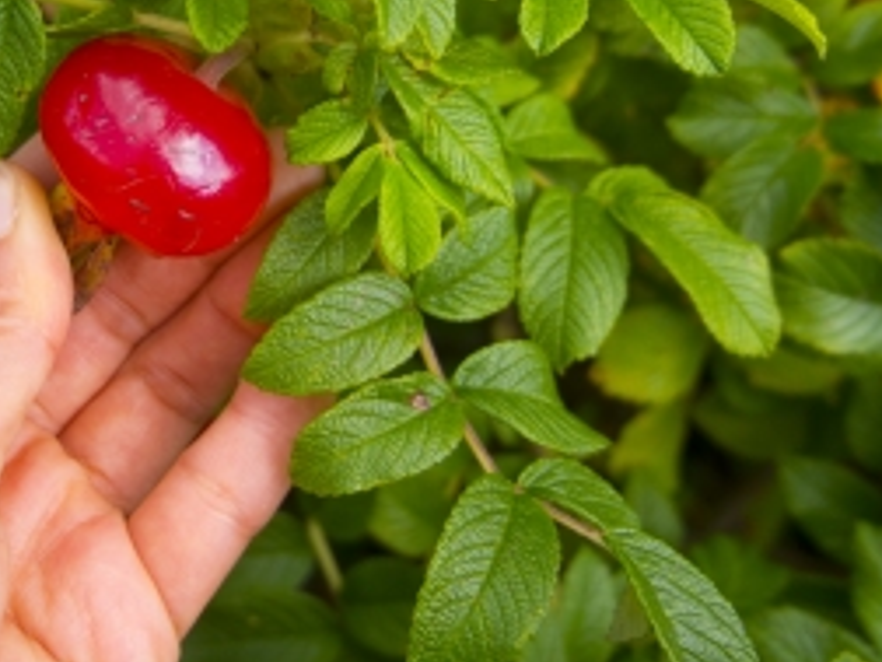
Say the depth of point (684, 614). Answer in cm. Seen from the camera, point (684, 614) lies at a depth of 24.2 cm.
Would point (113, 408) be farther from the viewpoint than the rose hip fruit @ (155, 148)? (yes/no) yes
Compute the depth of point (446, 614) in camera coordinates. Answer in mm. Seen from the camera, point (446, 614) lies at a depth of 240 mm.
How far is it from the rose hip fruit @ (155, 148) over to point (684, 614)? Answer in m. Taking depth into account, the rose hip fruit @ (155, 148) and point (684, 614) are 0.083 m apart.
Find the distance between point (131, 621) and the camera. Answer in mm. Along the camera's viewing axis, point (131, 621) is 283 mm out.
